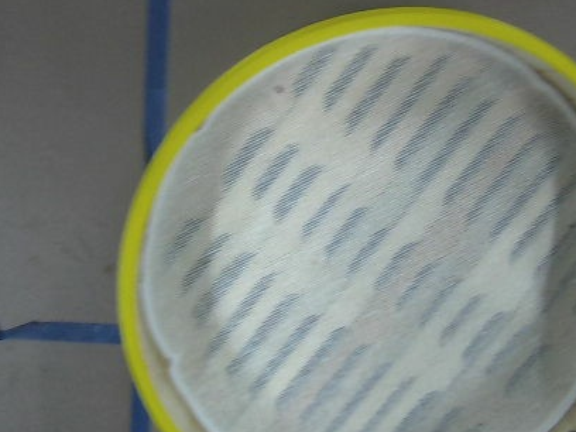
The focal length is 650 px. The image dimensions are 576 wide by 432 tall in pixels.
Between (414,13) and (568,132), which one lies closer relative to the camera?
(414,13)

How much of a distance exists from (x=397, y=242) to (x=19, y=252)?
0.590ft

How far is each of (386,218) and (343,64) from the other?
74 mm

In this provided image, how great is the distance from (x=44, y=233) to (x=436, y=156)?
0.618 feet

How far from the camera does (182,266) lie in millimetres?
292

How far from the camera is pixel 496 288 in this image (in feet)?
1.011

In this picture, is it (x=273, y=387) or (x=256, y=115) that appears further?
(x=273, y=387)

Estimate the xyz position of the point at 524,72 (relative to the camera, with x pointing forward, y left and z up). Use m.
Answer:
(0.280, -0.104, 0.063)

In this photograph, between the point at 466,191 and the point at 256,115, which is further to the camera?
the point at 466,191

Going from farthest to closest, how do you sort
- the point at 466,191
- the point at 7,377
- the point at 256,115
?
1. the point at 7,377
2. the point at 466,191
3. the point at 256,115

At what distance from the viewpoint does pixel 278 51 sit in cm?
24.5

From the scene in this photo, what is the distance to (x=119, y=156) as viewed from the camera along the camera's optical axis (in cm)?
31.0

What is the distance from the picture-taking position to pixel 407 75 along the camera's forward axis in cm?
28.3

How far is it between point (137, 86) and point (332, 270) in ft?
0.407

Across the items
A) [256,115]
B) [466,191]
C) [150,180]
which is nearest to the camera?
[150,180]

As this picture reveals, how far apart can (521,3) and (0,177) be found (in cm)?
25.7

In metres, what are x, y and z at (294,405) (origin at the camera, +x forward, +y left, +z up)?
(0.308, -0.003, -0.089)

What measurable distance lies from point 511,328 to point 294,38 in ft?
0.567

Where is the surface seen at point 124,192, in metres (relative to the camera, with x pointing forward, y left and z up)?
(0.313, 0.077, 0.011)

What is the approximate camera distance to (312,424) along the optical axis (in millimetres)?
309

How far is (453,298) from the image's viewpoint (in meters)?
0.308

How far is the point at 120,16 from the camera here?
29.8 centimetres

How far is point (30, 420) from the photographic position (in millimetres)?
334
